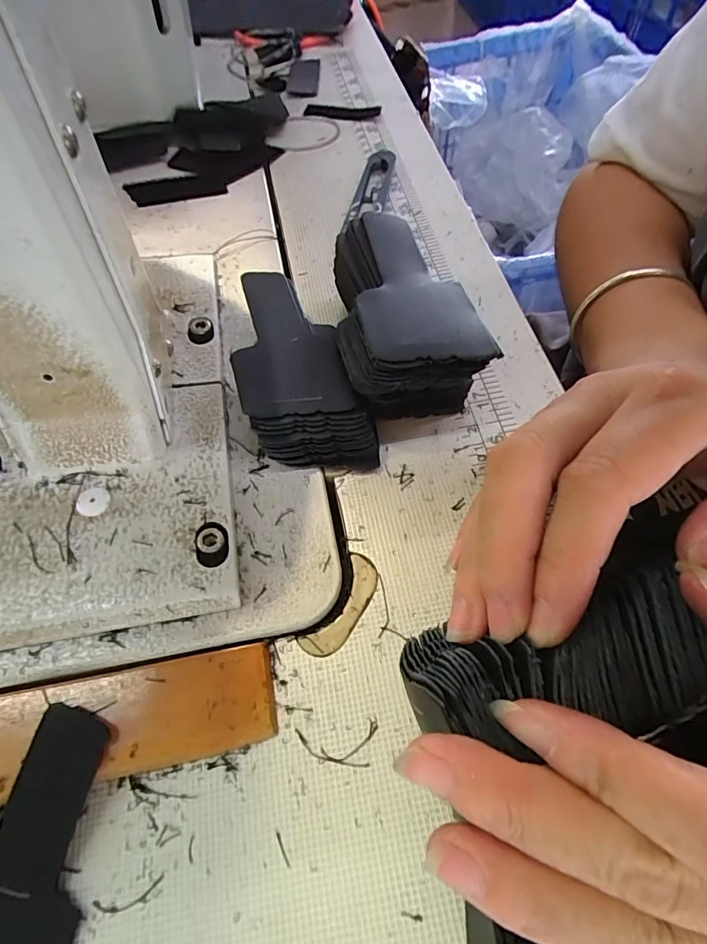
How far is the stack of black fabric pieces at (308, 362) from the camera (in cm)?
20.6
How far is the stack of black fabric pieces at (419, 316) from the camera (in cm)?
20.6
